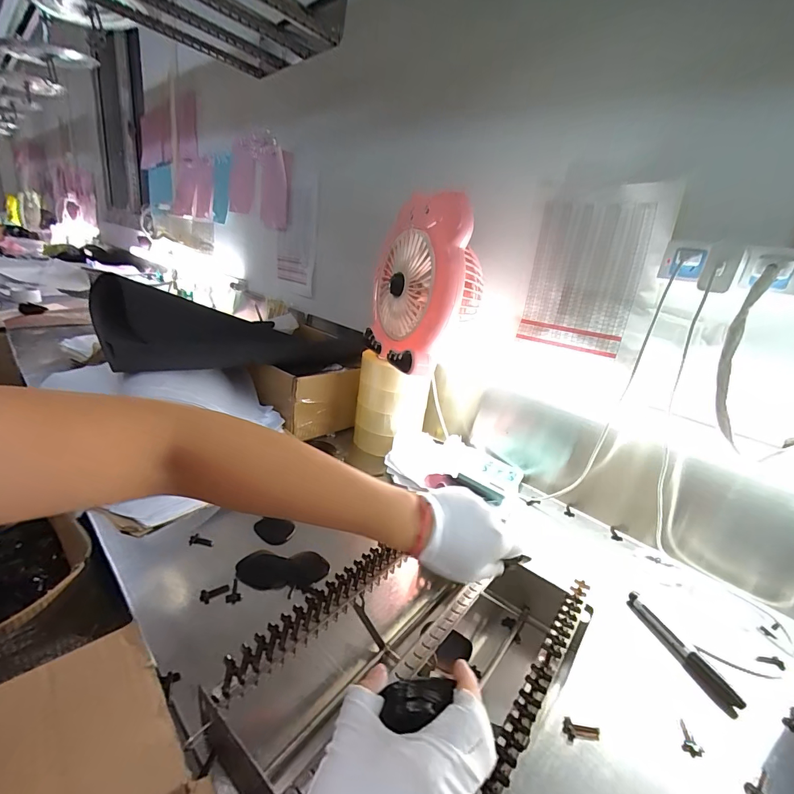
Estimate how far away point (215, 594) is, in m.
0.441
